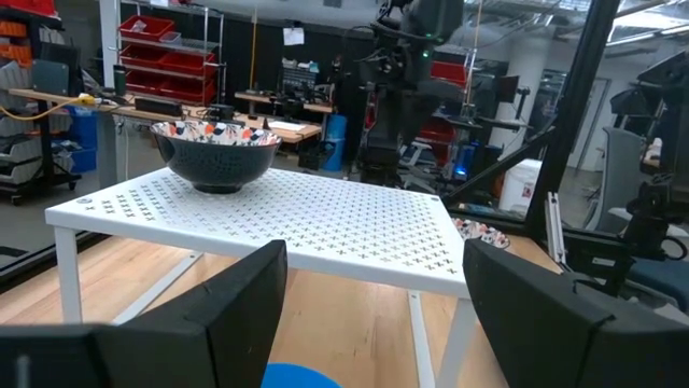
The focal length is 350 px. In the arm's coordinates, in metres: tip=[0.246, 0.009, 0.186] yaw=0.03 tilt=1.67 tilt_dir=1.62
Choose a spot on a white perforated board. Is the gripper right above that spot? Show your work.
White perforated board: at (362, 226)
Spot straight below the gripper: below the image
Gap right in the image ≈ 0.011 m
Gap up in the image ≈ 0.184 m
Image right, in the arm's axes = (cos(yaw), sin(yaw)) = (cos(0.03), sin(0.03)) = (1.000, 0.030)
Image up, in the arm's axes = (-sin(yaw), cos(yaw)) = (-0.030, 1.000)
Move = gap right × image right + gap up × image up = 0.011 × (1.000, 0.030) + 0.184 × (-0.030, 1.000) = (0.005, 0.184) m
Goal = tip + move = (0.246, 0.009) + (0.005, 0.184) = (0.251, 0.193) m
Length of the move = √(0.005² + 0.184²) = 0.184 m
Lined up (within 0.02 m)? 0.184 ≥ 0.02, so no
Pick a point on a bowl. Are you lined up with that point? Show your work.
Bowl: at (219, 154)
Spot straight below the gripper: below the image
Gap right in the image ≈ -0.118 m
Gap up in the image ≈ 0.189 m
Image right, in the arm's axes = (cos(yaw), sin(yaw)) = (cos(0.03), sin(0.03)) = (1.000, 0.030)
Image up, in the arm's axes = (-sin(yaw), cos(yaw)) = (-0.030, 1.000)
Move = gap right × image right + gap up × image up = -0.118 × (1.000, 0.030) + 0.189 × (-0.030, 1.000) = (-0.124, 0.185) m
Goal = tip + move = (0.246, 0.009) + (-0.124, 0.185) = (0.122, 0.194) m
Length of the move = √((-0.124)² + 0.185²) = 0.223 m
Lined up (within 0.02 m)? 0.223 ≥ 0.02, so no
